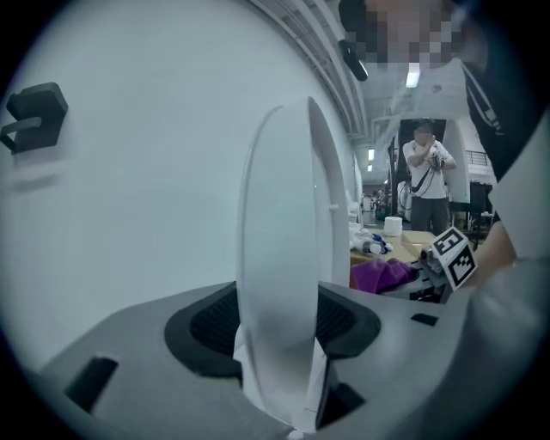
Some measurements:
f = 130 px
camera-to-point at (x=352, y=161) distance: 3.1 m
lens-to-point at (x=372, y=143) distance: 2.9 m
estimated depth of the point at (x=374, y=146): 3.0 m
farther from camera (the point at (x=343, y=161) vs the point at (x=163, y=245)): The point at (x=343, y=161)
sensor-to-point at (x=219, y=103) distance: 0.3 m
